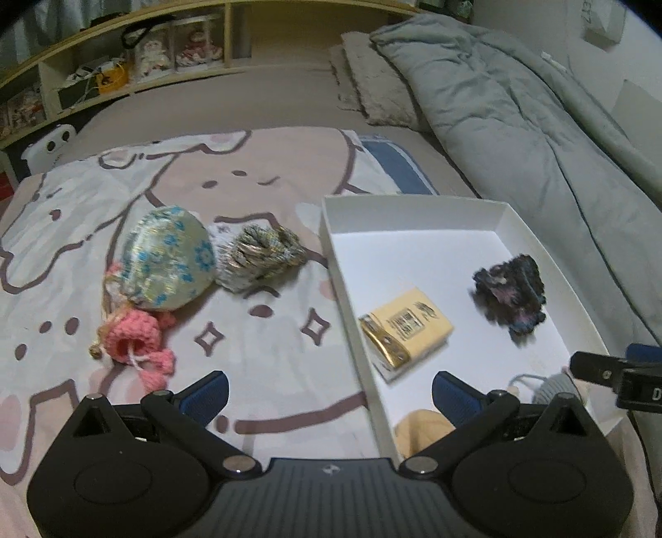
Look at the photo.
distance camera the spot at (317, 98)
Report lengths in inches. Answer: Around 27 in.
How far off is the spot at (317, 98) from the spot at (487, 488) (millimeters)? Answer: Around 856 mm.
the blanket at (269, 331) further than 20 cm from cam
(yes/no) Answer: Yes.
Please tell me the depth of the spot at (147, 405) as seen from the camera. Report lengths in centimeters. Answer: Around 8 cm.
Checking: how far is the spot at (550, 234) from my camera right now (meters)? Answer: Around 0.36 m.
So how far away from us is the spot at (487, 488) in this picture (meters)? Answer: Around 0.05 m.
